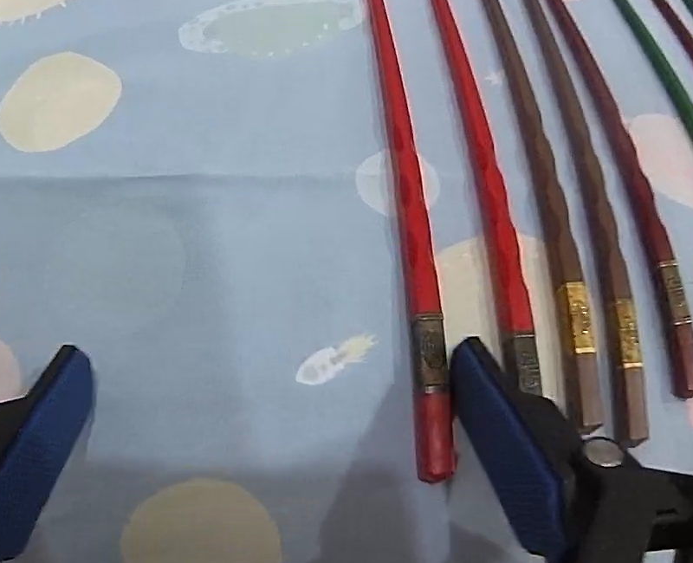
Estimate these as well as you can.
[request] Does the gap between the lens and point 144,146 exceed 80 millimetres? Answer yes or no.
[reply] Yes
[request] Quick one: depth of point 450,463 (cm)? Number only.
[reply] 11.7
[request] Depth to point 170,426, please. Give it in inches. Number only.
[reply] 4.6
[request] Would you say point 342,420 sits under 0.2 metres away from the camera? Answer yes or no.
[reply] Yes
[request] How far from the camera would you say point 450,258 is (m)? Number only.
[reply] 0.142
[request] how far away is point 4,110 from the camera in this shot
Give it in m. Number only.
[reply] 0.153
